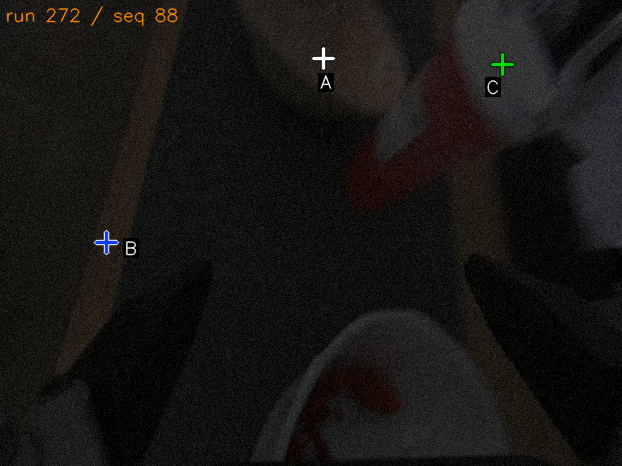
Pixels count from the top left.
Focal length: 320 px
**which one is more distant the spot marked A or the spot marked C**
spot marked A

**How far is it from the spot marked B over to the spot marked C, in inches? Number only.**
11.5

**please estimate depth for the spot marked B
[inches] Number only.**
9.1

